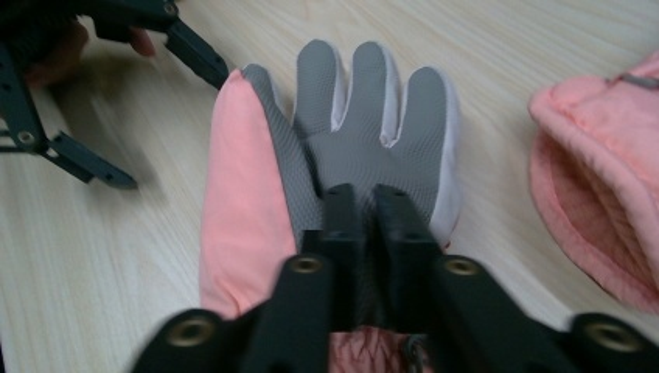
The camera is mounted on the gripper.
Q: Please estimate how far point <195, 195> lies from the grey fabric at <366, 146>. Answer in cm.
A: 10.3 cm.
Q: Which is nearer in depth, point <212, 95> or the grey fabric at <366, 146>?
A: The grey fabric at <366, 146>.
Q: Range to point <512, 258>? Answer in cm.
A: 14.7 cm.
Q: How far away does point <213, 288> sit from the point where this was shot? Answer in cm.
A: 10.5 cm.
